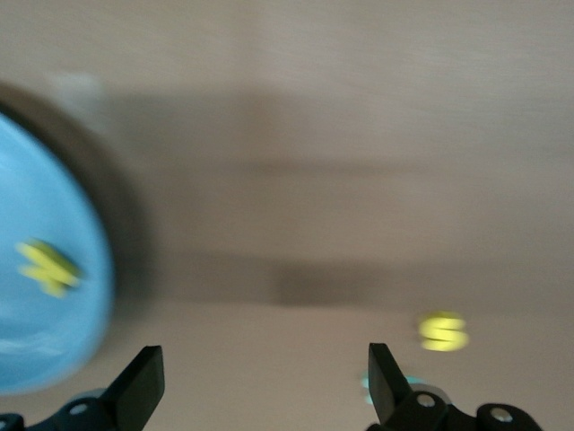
Horizontally, the gripper falls on this side of the blue plate at (44, 197) in the photo: right
Horizontal centring requires the yellow letter at (49, 268) to move toward the right.
Gripper direction (vertical, image) to get away from the blue plate at (44, 197): down.
the on-screen vertical direction for getting the blue plate at (44, 197) to the yellow letter at (49, 268) is down
